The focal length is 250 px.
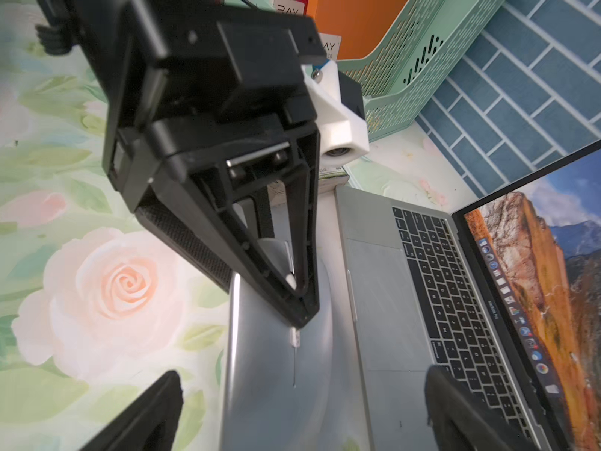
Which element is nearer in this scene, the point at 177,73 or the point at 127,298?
the point at 177,73

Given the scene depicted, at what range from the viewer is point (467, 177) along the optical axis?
0.56 m

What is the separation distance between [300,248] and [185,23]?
0.270ft

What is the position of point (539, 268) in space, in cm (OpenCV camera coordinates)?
(30.1, 5.1, 32.3)

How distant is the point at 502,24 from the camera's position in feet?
1.51

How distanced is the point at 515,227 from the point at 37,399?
0.52 meters

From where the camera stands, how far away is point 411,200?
0.43 metres

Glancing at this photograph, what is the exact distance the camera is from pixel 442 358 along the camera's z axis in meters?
0.28

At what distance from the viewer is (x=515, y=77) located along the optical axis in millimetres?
467

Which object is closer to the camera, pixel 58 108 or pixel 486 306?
pixel 58 108

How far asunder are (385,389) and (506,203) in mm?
308

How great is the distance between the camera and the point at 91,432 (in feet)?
0.51

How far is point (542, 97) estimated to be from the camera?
17.54 inches

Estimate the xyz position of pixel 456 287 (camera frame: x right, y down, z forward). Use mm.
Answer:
(213, 80, 348)

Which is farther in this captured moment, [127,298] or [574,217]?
[574,217]

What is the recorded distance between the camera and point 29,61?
0.941 ft

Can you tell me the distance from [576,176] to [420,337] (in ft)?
0.91
